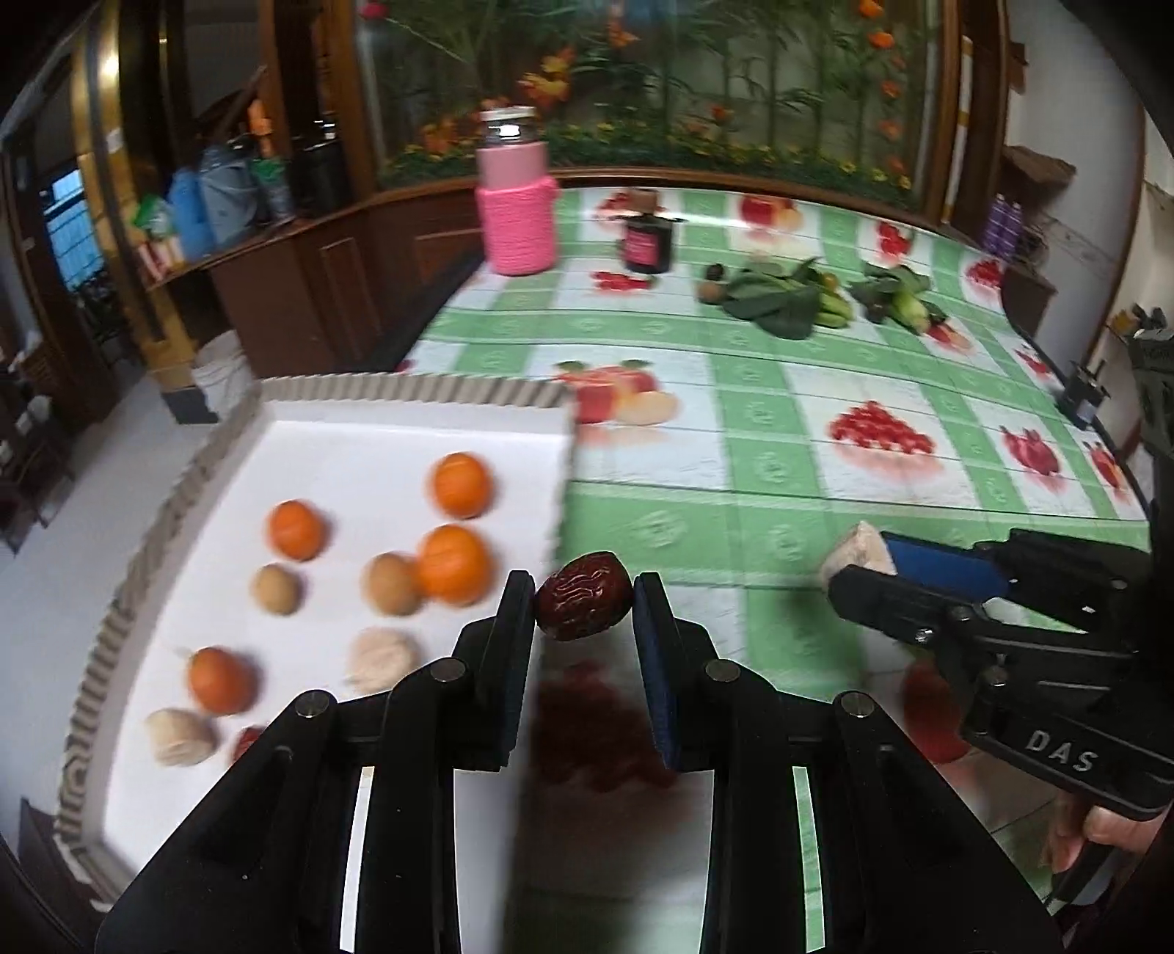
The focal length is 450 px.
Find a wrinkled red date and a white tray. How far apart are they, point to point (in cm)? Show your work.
Wrinkled red date: pixel (585, 597), depth ≈ 11.3 cm
White tray: pixel (352, 445), depth ≈ 25.5 cm
Difference across the image ≈ 15.2 cm
Depth difference = 25.5 - 11.3 = 14.2 cm
Total distance = √(difference across the image² + depth difference²) = √(15.2² + 14.2²) = 20.8 cm
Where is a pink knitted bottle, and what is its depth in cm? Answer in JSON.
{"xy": [515, 194], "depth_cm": 37.8}
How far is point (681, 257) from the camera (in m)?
0.484
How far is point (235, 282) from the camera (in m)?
1.048
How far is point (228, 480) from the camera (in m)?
0.228
